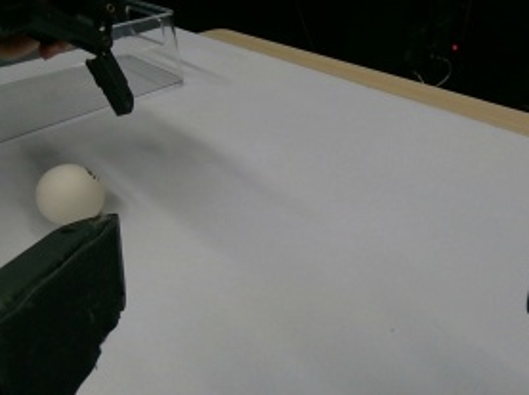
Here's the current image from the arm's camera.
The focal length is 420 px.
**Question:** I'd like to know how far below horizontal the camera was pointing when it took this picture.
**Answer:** about 37°

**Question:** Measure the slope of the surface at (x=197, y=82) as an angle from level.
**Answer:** about 0°

